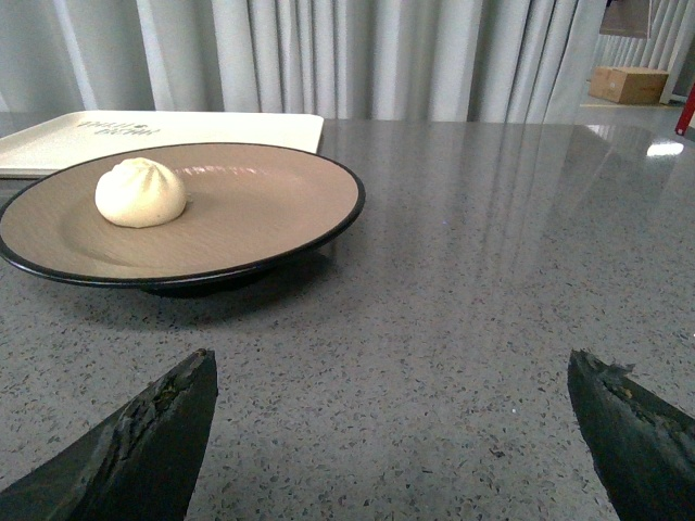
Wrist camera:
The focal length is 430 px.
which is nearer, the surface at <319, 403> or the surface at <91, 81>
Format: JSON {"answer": "surface at <319, 403>"}
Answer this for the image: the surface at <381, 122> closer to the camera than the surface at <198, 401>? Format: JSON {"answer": false}
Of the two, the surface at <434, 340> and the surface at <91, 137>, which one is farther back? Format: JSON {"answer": "surface at <91, 137>"}
